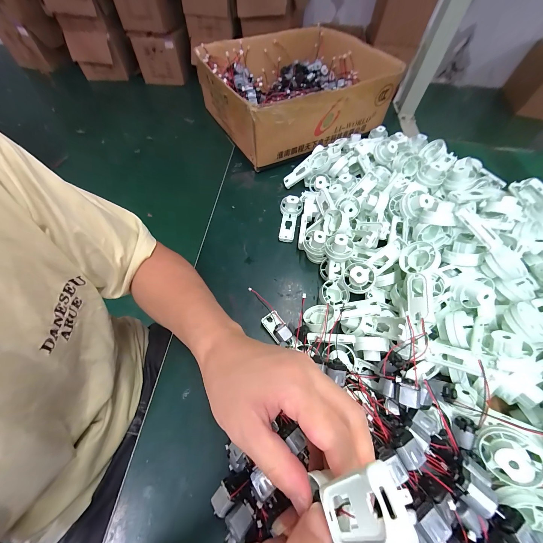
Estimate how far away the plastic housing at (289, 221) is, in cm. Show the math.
Edges: (292, 195), (289, 242)
Real size ≈ 8.2 cm
Size in the image = sqrt((292 - 289)^2 + (242 - 195)^2) = 47 px
Focal length ≈ 230 px
Depth = focal length * real size / size in the image = 230 * 8.2 / 47 = 40.1 cm
